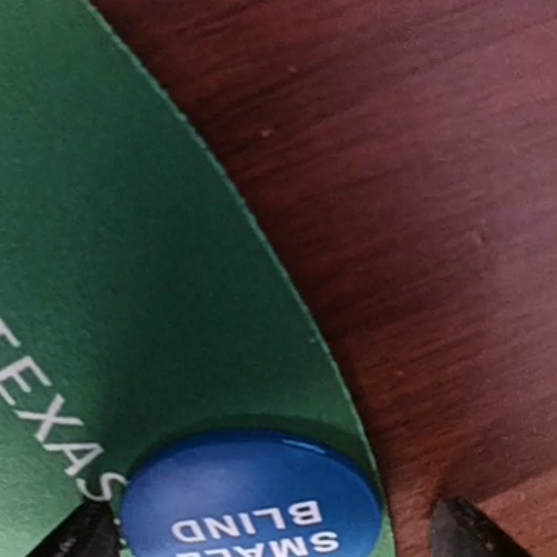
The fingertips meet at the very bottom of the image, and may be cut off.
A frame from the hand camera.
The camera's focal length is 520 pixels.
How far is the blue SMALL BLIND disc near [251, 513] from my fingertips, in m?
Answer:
0.012
